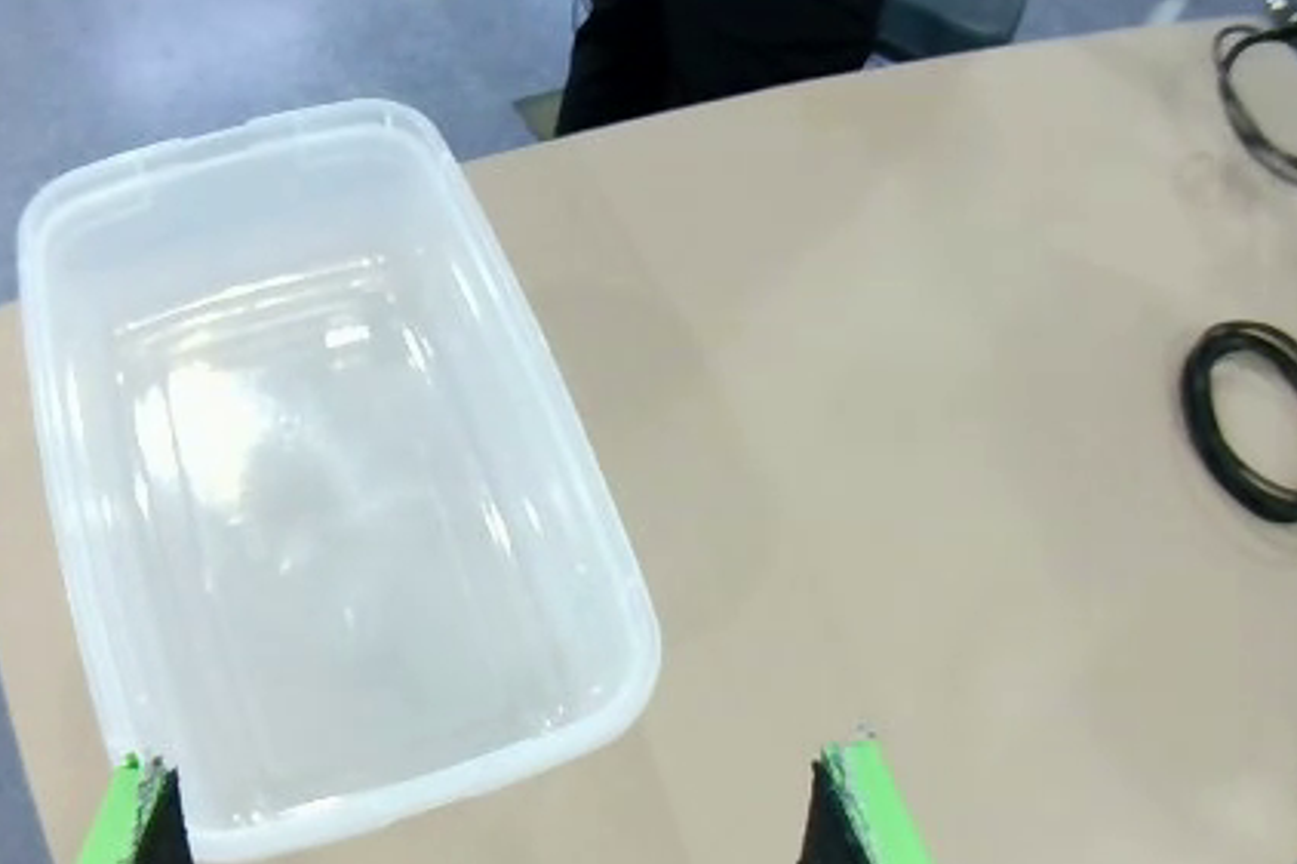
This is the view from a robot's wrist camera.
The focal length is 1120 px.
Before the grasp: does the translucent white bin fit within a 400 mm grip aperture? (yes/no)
Yes
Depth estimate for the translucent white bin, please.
Maybe 528 mm.
